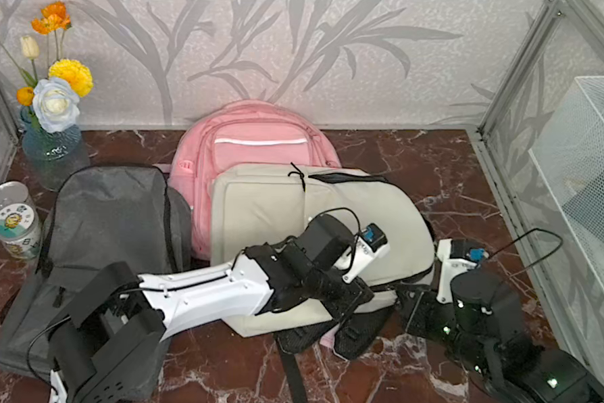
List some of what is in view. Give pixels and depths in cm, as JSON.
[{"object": "artificial flower bouquet", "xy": [53, 91], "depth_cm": 82.0}, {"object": "blue glass vase", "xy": [40, 144], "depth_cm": 103.5}]
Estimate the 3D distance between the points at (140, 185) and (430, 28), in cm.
70.0
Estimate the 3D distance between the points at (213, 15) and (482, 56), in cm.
61.1
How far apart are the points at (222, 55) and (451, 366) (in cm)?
76.5
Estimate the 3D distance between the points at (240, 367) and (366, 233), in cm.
33.8
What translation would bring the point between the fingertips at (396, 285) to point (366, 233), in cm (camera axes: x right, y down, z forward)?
-5.6, -8.4, -3.3
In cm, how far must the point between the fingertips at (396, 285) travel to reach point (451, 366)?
22.9
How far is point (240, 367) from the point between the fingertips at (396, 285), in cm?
30.8
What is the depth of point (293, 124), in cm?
118.7
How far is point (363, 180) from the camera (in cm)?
103.6
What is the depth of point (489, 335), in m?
0.56
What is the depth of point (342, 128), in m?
1.24
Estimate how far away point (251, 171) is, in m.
1.03
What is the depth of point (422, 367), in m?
0.87
